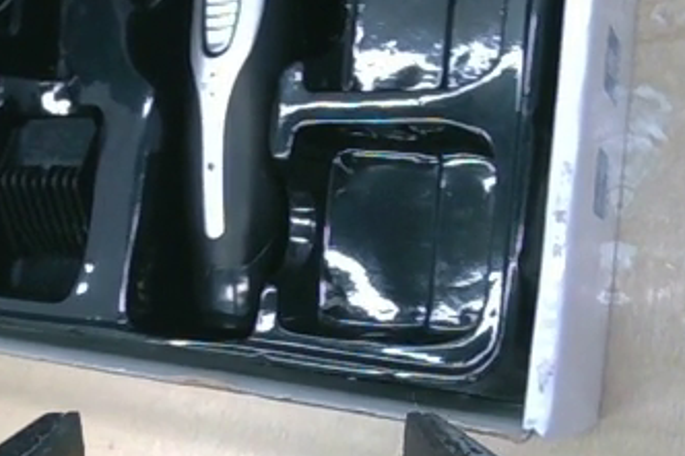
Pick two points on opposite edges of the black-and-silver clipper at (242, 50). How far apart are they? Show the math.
True size ≈ 2.8 cm
Edge pixels: (192, 46), (289, 55)
Size in pixels = √((289 - 192)² + (55 - 46)²) = 97 px
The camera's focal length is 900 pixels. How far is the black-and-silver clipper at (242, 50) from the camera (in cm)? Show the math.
Depth = focal length × true size / size in pixels = 900 × 2.8 / 97 = 26.0 cm
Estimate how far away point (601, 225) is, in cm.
21.7
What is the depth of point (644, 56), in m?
0.238
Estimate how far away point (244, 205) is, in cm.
24.5
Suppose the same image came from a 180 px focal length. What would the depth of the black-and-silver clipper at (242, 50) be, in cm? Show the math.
Depth = focal length × true size / size in pixels = 180 × 2.8 / 97 = 5.2 cm
